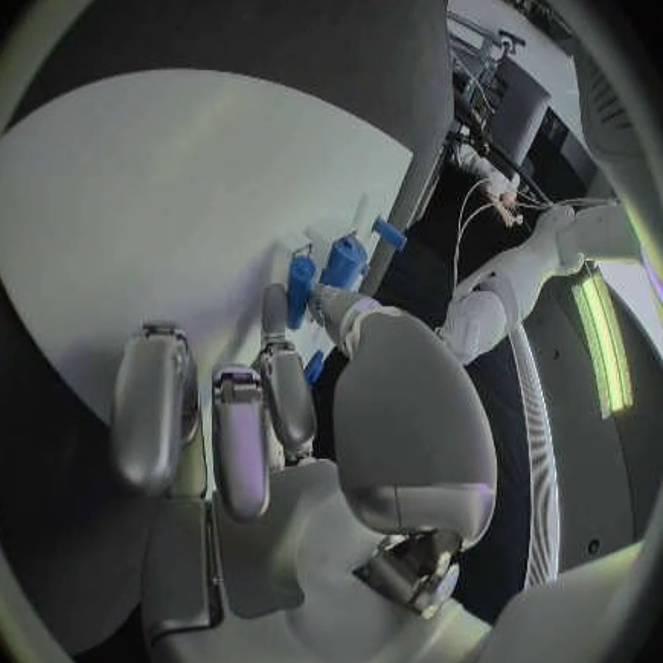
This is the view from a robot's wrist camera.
Camera-to-surface at (x=433, y=134) range (cm)? No need to be exact. Don't use digits.
=> Thirty-two centimetres
Would you say the surface at (x=381, y=144) or the surface at (x=279, y=229) is farther from the camera?
=> The surface at (x=381, y=144)
what is distance between the surface at (x=252, y=278) and the surface at (x=381, y=144)
I need it in cm. No need to be exact. Don't use digits.
=> Fifteen centimetres
